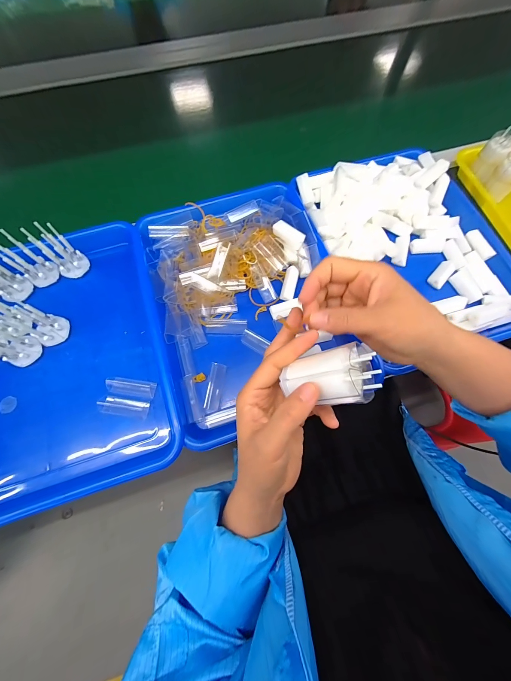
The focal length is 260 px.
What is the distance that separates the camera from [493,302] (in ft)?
1.118

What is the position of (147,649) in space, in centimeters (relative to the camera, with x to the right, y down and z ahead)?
(-9.3, 26.6, 22.4)

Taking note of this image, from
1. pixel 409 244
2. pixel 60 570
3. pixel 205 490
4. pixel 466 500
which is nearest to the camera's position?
pixel 466 500

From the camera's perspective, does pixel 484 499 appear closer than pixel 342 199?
Yes

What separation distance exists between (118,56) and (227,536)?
1.694 m

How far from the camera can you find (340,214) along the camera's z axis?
0.374 m

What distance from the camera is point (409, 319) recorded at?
0.610 ft

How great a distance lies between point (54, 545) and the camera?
0.966 meters

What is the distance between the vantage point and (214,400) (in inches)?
12.41

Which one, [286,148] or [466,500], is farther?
[286,148]

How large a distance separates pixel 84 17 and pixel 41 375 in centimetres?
164.2

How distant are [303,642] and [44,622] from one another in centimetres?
141.0

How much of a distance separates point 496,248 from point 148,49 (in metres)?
1.557

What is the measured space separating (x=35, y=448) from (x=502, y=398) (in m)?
0.482

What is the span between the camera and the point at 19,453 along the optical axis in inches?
12.12

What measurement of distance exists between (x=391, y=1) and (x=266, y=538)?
2.357 meters

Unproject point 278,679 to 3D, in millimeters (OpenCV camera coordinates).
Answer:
(14, 209, 160)

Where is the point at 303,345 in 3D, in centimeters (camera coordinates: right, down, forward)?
(3.8, 0.4, 20.6)

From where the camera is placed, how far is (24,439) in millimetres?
311

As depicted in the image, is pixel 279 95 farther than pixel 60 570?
Yes

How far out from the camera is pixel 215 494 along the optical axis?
10.26 inches

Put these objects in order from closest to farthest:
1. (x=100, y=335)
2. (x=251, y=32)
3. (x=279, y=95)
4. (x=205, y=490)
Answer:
1. (x=205, y=490)
2. (x=100, y=335)
3. (x=251, y=32)
4. (x=279, y=95)

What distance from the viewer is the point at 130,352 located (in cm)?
33.7
